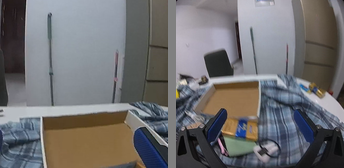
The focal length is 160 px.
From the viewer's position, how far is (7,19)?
11.376 feet

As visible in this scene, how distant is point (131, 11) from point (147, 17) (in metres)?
0.313

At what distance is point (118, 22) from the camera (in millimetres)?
1424

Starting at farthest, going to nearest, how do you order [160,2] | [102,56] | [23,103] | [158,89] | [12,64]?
[12,64] > [23,103] > [102,56] > [158,89] > [160,2]

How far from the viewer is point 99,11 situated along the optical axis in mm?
1373

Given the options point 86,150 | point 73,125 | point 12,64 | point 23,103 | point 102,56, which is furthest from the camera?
point 12,64

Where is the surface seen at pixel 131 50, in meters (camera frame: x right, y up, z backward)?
(0.424, 0.294, -1.331)

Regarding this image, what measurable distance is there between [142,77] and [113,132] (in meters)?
0.875

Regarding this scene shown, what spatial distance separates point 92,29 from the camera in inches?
55.48

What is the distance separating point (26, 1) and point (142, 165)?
148.3 cm

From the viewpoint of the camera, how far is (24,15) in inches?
137.51

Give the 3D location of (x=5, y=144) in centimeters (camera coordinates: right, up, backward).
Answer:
(-15.8, -12.5, -27.9)

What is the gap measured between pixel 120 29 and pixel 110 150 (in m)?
1.346

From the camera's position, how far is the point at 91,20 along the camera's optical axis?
1384mm

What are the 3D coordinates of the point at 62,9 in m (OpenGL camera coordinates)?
(-0.179, 0.675, -1.319)

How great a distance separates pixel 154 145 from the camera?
8.8 centimetres

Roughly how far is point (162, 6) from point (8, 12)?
3.737m

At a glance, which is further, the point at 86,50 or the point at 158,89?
the point at 86,50

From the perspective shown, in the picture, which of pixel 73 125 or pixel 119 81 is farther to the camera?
pixel 119 81

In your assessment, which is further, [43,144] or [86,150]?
[86,150]

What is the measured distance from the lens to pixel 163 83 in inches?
43.57

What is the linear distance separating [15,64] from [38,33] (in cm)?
278.6

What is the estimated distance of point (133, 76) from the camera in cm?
131.8
